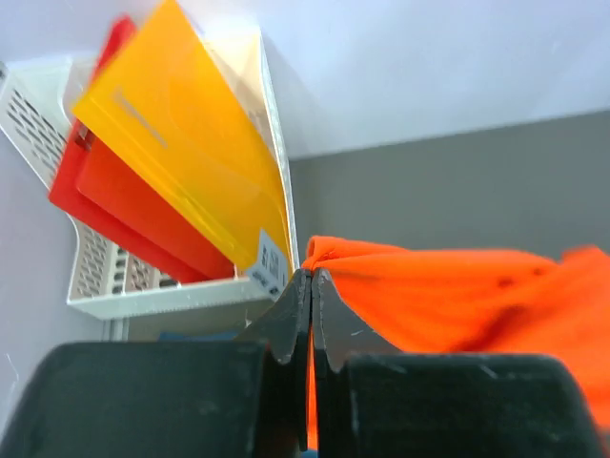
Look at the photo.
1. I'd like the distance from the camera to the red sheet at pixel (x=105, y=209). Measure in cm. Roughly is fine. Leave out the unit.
36
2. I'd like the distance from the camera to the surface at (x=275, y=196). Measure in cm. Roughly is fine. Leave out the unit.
51
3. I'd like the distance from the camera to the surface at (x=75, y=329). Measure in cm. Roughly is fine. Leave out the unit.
55
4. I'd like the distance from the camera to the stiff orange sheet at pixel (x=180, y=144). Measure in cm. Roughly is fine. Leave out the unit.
35
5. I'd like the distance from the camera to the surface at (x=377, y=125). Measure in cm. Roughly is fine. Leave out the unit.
66
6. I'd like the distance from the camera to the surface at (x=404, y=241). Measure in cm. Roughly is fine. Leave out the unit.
61
